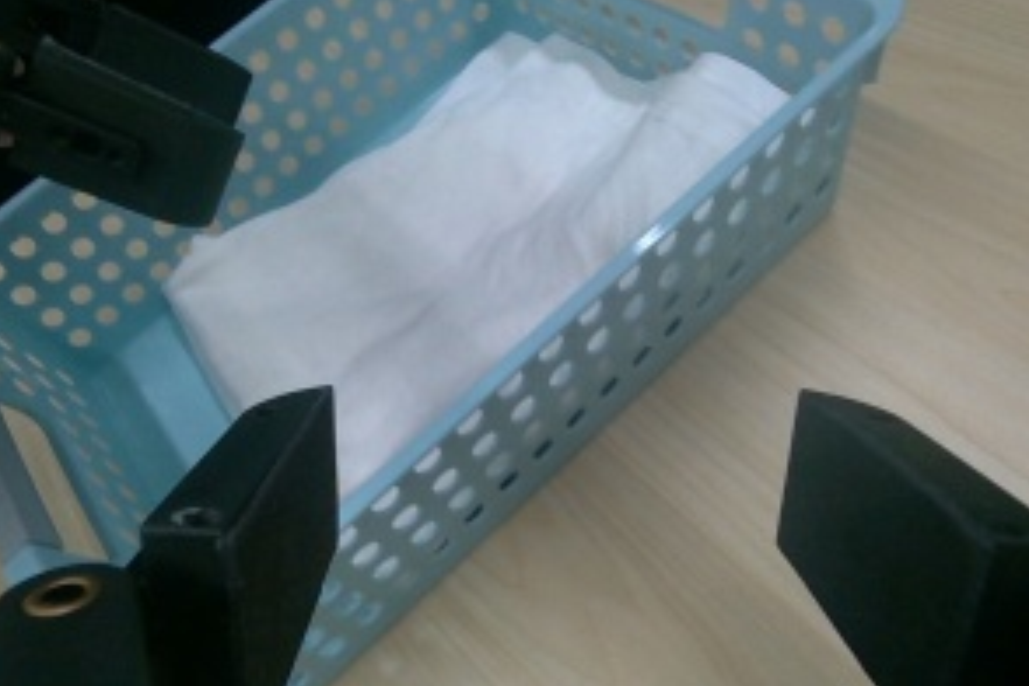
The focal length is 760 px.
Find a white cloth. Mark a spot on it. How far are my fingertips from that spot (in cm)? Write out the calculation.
Where the fingertips would meet: at (545, 425), depth ≈ 11.2 cm
White cloth: at (369, 292), depth ≈ 30.8 cm
Ahead = object depth - fingertip depth = 30.8 - 11.2 = 19.6 cm
Right of the fingertips ≈ -5.6 cm
Down from the fingertips ≈ -4.2 cm
Distance = √(ahead² + right² + down²) = √(19.6² + (-5.6)² + (-4.2)²) = 20.8 cm
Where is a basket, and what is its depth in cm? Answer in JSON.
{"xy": [47, 330], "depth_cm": 32.2}
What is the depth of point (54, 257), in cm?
30.8
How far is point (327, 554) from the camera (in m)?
0.10
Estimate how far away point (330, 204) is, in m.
0.33
